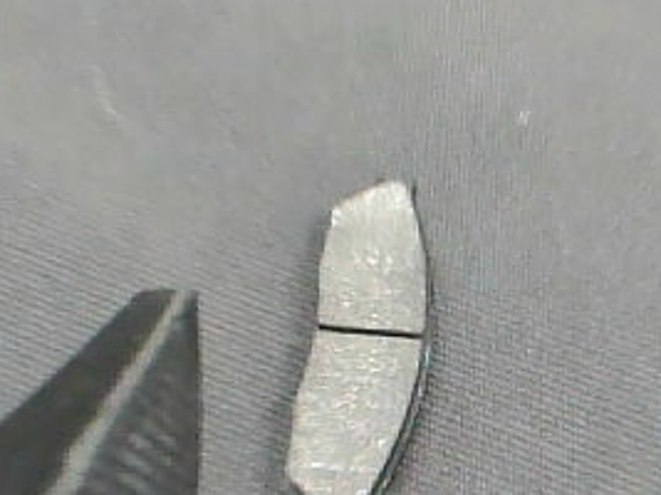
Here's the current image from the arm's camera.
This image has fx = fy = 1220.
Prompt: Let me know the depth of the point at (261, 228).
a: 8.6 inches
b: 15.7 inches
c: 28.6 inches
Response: b

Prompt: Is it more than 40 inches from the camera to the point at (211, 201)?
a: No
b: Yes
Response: a

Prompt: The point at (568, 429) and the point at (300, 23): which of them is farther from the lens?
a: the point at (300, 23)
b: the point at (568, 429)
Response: a

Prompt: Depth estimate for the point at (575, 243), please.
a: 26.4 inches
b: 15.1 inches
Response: b

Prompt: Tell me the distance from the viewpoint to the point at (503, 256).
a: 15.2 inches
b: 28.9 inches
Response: a

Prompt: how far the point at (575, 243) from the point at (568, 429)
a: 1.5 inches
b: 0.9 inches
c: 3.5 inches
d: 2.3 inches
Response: d

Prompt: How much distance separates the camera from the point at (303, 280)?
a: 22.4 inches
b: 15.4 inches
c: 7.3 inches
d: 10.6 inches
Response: b

